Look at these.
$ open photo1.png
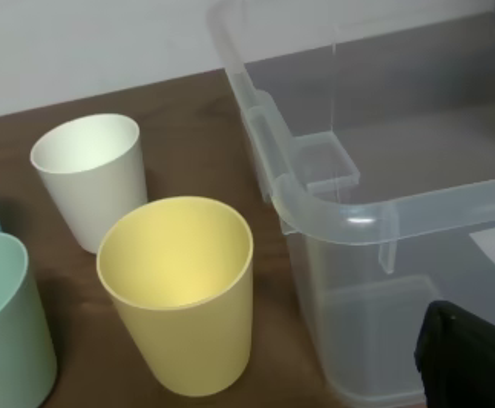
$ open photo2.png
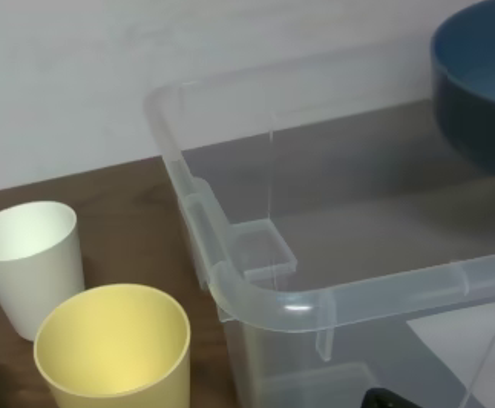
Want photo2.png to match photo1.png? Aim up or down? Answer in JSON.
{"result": "down"}
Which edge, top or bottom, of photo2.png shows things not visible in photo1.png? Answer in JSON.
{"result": "top"}
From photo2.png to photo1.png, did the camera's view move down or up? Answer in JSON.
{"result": "down"}
